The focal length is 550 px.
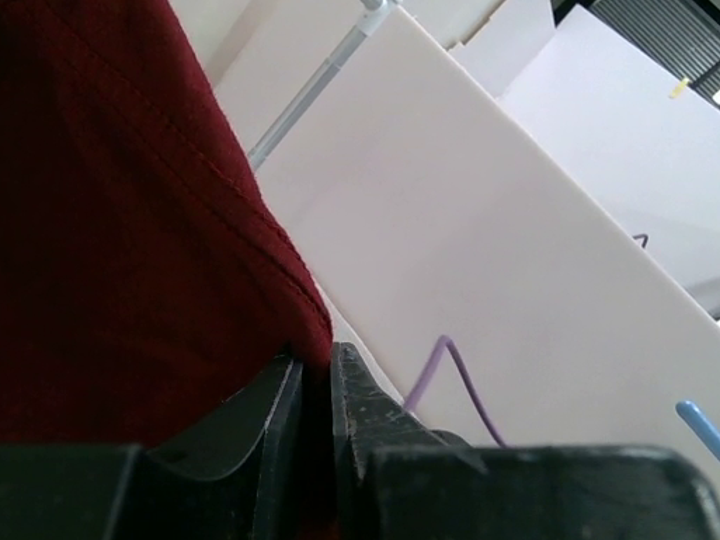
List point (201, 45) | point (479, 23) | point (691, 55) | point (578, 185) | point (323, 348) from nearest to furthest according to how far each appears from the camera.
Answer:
point (323, 348)
point (578, 185)
point (201, 45)
point (479, 23)
point (691, 55)

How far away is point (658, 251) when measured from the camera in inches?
71.20

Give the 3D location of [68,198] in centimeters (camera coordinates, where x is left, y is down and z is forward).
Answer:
(8.0, -2.0, 14.7)

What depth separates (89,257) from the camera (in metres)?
0.148

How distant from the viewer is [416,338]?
0.827 meters

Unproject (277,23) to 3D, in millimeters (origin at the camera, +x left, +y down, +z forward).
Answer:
(132, -392, 879)

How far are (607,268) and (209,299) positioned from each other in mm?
686

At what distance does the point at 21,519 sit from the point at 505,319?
782 mm

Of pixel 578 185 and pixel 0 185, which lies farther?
pixel 578 185

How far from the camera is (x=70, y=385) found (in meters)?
0.151

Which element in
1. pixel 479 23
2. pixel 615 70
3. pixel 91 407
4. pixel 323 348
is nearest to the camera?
pixel 323 348

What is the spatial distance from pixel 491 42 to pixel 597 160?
57.8cm

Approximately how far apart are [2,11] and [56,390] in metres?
0.102

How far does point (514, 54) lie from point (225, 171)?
73.09 inches

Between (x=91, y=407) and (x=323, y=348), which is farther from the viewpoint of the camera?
(x=91, y=407)

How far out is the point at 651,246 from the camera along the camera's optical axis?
1816mm

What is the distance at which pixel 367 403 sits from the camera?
0.096 metres

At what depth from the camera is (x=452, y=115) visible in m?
0.787

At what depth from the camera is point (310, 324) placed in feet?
0.420

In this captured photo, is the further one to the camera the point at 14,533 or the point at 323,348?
the point at 323,348

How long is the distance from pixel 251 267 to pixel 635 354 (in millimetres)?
708

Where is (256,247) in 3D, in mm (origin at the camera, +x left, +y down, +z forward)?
(24, -5, 129)

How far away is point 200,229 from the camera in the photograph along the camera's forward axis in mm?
137
